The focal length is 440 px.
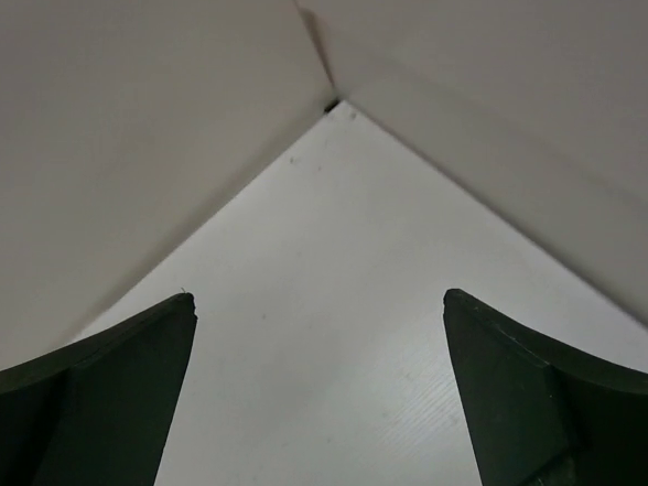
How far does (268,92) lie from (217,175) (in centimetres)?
12.6

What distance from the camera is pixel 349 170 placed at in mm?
550

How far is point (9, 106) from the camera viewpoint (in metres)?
0.379

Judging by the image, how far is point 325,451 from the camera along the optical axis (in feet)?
1.379

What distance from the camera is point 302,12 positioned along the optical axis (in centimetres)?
49.4

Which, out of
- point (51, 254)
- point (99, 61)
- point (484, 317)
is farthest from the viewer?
point (51, 254)

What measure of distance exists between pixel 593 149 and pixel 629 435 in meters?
0.286

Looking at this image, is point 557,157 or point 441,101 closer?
point 557,157

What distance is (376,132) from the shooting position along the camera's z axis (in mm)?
561

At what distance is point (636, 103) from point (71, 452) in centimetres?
29.0

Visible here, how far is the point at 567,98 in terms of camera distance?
0.272 metres

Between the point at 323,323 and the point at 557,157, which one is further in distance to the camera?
the point at 323,323

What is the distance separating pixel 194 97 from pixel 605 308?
466mm

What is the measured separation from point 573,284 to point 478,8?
0.272 m

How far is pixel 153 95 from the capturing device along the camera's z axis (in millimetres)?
451

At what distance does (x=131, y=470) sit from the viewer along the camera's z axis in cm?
10.3

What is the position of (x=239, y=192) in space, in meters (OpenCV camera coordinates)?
(-0.115, -0.069, 0.598)

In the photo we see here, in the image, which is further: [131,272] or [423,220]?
[131,272]

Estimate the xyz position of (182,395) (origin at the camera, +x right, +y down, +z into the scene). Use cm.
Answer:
(-16.2, 17.4, 49.8)

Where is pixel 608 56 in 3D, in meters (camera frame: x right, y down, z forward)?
(0.151, -0.099, 0.225)

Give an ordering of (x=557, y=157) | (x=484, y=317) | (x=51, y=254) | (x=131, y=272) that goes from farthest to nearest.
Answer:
(x=131, y=272) > (x=51, y=254) > (x=557, y=157) > (x=484, y=317)

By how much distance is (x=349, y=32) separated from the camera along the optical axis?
0.444 meters

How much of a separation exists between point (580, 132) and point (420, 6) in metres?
0.147
